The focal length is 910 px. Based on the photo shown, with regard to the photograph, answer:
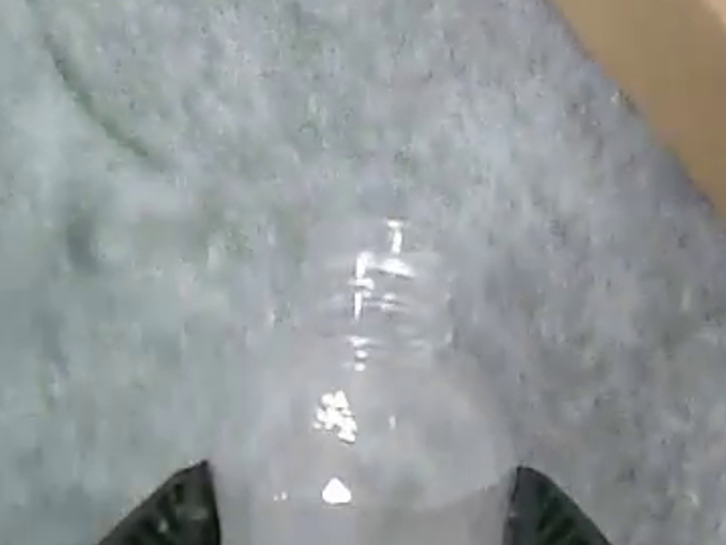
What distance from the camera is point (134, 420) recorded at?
21.4 cm

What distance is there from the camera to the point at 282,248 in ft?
0.729

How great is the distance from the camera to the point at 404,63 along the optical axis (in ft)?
0.753

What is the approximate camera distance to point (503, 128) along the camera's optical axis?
23.4 centimetres

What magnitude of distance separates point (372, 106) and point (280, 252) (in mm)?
42

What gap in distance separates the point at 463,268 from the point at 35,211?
10.1cm

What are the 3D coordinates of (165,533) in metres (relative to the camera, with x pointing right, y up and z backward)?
(-0.025, -0.033, -0.116)

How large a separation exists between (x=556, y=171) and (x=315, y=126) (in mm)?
63

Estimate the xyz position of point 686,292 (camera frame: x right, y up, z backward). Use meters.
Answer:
(0.087, -0.005, -0.242)

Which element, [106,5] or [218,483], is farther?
[106,5]

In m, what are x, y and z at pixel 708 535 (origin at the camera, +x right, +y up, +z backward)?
(0.095, -0.072, -0.242)

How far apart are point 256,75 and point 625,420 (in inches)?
5.06

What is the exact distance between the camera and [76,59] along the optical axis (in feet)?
0.704

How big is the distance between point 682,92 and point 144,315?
0.137 meters

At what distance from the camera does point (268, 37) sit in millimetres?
223

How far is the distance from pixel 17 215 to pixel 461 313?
10.6cm

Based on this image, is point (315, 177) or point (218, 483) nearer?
point (218, 483)

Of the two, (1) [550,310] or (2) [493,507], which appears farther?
(1) [550,310]

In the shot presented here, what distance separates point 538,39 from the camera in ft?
0.776

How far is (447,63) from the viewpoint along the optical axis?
23.1cm

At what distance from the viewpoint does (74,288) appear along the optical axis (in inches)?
8.37
